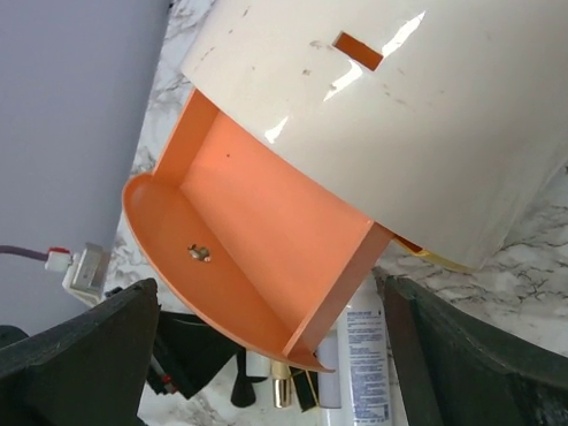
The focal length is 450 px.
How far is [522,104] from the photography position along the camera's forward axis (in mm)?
198

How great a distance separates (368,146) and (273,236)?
4.52 inches

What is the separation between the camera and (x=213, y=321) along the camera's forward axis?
23.4 centimetres

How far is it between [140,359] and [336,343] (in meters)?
0.314

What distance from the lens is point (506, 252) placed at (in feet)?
1.189

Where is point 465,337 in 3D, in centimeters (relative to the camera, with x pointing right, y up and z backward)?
(3.7, -2.6, -9.1)

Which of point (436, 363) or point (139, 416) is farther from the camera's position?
point (139, 416)

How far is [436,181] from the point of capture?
203 millimetres

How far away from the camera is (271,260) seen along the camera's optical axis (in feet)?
0.953

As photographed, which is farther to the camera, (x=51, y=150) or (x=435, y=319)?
(x=51, y=150)

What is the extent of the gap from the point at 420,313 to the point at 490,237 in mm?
155

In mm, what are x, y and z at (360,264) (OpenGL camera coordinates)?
(39, -26, -231)

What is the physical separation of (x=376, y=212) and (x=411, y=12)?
0.084 meters

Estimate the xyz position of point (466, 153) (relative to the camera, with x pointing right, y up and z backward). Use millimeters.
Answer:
(82, 26, -201)

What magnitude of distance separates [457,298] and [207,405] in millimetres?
345

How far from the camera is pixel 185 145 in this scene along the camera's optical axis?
354mm

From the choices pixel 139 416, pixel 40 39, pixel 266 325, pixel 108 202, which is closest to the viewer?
pixel 266 325

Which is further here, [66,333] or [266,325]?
[266,325]

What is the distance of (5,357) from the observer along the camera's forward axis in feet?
0.283

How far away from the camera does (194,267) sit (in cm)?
28.0

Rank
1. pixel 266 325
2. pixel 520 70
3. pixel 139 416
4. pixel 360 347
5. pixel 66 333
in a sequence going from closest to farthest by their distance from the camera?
pixel 66 333, pixel 520 70, pixel 266 325, pixel 360 347, pixel 139 416

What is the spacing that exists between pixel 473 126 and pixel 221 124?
202 millimetres

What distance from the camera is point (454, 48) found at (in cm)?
18.6
